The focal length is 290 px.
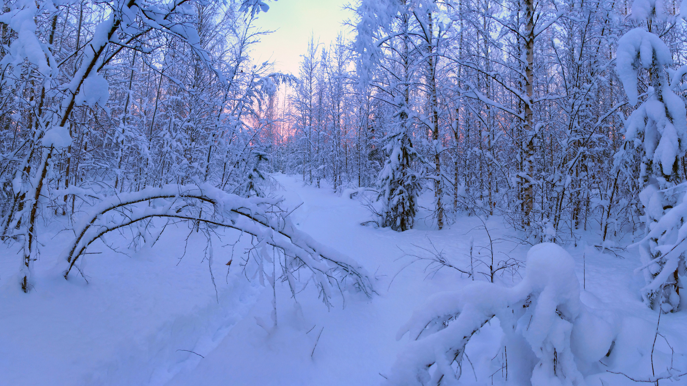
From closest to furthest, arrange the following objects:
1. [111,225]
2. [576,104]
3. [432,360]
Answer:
[432,360], [111,225], [576,104]

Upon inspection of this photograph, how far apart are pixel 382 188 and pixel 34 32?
7.15m

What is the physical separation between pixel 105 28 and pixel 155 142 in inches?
226

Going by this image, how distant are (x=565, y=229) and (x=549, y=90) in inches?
327

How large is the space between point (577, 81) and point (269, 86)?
671cm

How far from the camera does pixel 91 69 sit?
9.44ft

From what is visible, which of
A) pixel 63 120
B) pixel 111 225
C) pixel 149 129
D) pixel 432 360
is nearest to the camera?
pixel 432 360

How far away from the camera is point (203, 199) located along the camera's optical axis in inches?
108

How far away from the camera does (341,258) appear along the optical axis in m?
3.46

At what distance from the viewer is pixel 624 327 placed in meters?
1.52

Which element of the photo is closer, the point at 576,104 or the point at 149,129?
the point at 576,104

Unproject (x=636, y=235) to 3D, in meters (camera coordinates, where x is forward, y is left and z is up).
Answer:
(5.11, -5.23, -0.77)

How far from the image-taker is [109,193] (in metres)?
7.45

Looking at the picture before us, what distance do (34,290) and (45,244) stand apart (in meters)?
2.32

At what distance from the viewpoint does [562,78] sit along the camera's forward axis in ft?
34.3

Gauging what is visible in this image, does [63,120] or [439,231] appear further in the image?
[439,231]

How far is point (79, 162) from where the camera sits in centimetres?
624

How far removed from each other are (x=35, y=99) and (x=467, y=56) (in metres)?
8.09

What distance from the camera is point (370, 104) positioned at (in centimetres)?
1630

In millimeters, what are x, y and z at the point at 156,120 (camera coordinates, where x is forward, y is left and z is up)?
(9588, 6213, 2419)

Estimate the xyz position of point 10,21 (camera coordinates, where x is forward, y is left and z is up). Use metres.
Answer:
(2.48, 2.86, 1.47)

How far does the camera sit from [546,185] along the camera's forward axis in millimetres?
5784

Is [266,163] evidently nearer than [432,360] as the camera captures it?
No
